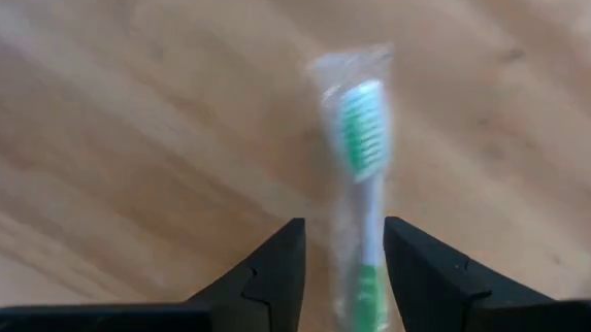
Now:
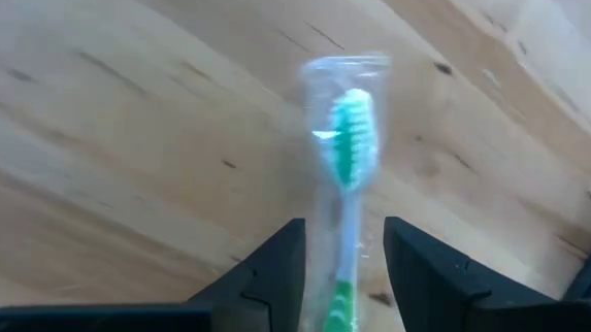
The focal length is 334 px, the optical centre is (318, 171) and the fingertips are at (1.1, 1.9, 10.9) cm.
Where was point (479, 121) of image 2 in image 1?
[547, 107]
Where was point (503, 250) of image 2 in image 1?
[566, 237]
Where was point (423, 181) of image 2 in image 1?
[487, 164]
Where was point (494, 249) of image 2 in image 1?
[556, 235]
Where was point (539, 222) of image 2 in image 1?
out of view
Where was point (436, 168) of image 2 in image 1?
[501, 152]
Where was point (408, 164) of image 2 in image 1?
[473, 146]
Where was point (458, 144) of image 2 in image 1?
[524, 130]
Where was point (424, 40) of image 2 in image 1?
[497, 27]
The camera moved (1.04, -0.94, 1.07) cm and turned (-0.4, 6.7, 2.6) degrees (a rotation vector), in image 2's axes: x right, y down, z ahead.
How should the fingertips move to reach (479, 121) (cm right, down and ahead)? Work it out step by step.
In image 1: (547, 107)
Lens distortion: small
Without the rotation = (547, 107) rotated by (0.4, -6.7, -2.6) degrees = (491, 100)
Parallax in y = 100 − 121 = -21 px
Pixels from centre = 100 − 171 = -71 px
Depth = (focal length × move down − pixels from centre × move ahead) ÷ parallax = (334 × (-0.94) − (-71) × 1.07) ÷ (-21) = (-313.96 − (-75.97)) ÷ (-21) = -237.99 ÷ (-21) = 11.3 cm
Right of the camera = (x − centre x) × depth ÷ focal length = (479 − 318) × 11.3 ÷ 334 = 5.4 cm
Down from the camera = (y − centre y) × depth ÷ focal length = (121 − 171) × 11.3 ÷ 334 = -1.7 cm
From the fingertips = (right, down, depth) − fingertips = (5.4, -1.7, 11.3) − (1.1, 1.9, 10.9) = (4.3, -3.6, 0.4) cm
If I closed now, would that point be between the fingertips? no
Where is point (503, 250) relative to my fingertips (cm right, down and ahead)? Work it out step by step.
In image 1: (566, 237)
Lens distortion: small
Without the rotation = (566, 237) rotated by (0.4, -6.7, -2.6) degrees = (512, 220)
Parallax in y = 220 − 250 = -30 px
Pixels from centre = 220 − 171 = 49 px
Depth = (focal length × move down − pixels from centre × move ahead) ÷ parallax = (334 × (-0.94) − 49 × 1.07) ÷ (-30) = (-313.96 − 52.43) ÷ (-30) = -366.39 ÷ (-30) = 12.2 cm
Right of the camera = (x − centre x) × depth ÷ focal length = (503 − 318) × 12.2 ÷ 334 = 6.8 cm
Down from the camera = (y − centre y) × depth ÷ focal length = (250 − 171) × 12.2 ÷ 334 = 2.9 cm
From the fingertips = (right, down, depth) − fingertips = (6.8, 2.9, 12.2) − (1.1, 1.9, 10.9) = (5.7, 1.0, 1.3) cm
If I closed now, would that point be between the fingertips? no
